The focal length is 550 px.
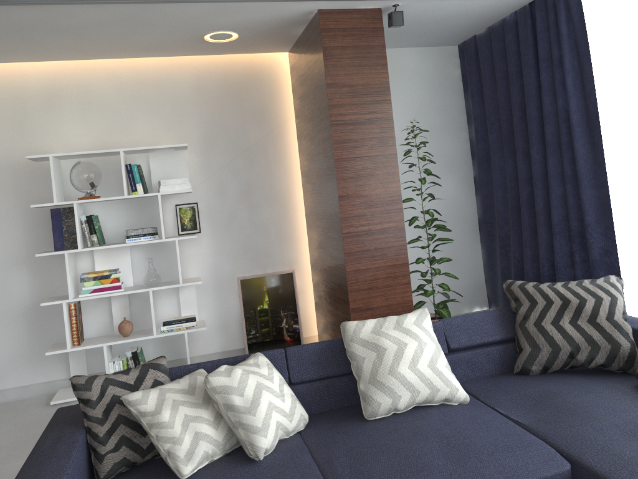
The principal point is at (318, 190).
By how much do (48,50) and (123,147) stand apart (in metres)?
0.90

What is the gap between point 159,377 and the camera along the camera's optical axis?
2361 millimetres

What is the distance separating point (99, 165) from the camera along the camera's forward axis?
14.5 feet

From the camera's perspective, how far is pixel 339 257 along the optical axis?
3800mm

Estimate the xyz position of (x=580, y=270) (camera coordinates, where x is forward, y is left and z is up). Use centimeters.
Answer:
(386, -184, -57)

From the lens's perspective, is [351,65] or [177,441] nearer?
[177,441]

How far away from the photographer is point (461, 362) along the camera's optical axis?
2768 mm

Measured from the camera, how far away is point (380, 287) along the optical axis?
3.73m

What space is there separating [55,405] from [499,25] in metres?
4.47

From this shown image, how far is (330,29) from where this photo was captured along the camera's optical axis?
12.2ft

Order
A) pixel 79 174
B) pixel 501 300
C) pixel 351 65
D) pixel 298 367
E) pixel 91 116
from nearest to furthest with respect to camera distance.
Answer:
1. pixel 298 367
2. pixel 351 65
3. pixel 79 174
4. pixel 91 116
5. pixel 501 300

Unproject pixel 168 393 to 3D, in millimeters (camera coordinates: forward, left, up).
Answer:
(2217, 606, -817)

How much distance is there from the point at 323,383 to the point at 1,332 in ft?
9.59

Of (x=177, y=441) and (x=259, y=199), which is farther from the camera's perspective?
(x=259, y=199)

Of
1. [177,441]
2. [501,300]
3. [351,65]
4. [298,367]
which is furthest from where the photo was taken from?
[501,300]

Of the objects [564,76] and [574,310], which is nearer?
[574,310]

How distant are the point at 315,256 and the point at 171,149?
4.72 ft

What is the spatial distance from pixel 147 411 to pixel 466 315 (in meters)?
1.65

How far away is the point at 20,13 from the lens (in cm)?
322

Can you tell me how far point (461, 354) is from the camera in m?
2.77

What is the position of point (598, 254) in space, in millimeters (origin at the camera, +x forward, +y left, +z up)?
(3669, -1863, -425)

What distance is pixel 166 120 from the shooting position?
14.9ft

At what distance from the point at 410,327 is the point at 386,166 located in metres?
1.43
